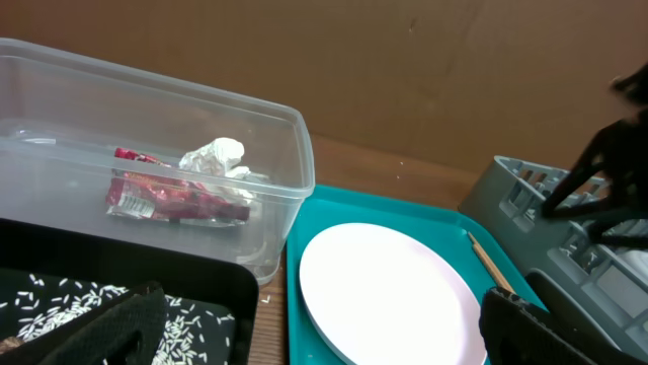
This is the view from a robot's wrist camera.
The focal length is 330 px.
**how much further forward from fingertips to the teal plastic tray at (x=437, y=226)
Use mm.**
330 mm

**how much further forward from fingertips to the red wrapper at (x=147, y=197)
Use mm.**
135 mm

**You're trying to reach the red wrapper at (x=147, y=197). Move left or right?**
left

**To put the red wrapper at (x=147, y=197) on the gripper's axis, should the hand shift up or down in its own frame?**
down

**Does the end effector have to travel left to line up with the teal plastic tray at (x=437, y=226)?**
no

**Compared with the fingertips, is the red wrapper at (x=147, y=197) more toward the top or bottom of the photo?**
top

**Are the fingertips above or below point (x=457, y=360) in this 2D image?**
above

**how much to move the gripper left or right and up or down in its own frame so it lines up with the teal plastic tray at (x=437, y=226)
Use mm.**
163 mm right / 193 mm down

